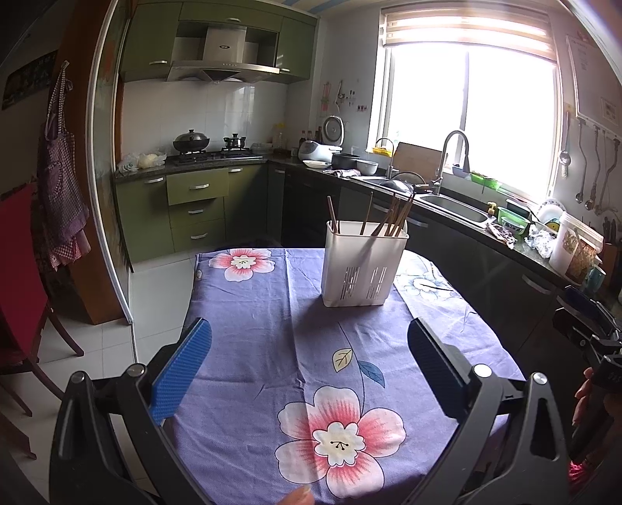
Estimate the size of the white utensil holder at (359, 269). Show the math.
Real size ≈ 16.7 cm
Edges: (360, 305), (368, 222)
Size in pixels = √((368 − 360)² + (305 − 222)²) = 83 px
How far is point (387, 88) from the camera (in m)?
1.585
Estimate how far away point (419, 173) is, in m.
1.425
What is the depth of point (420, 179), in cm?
137.9
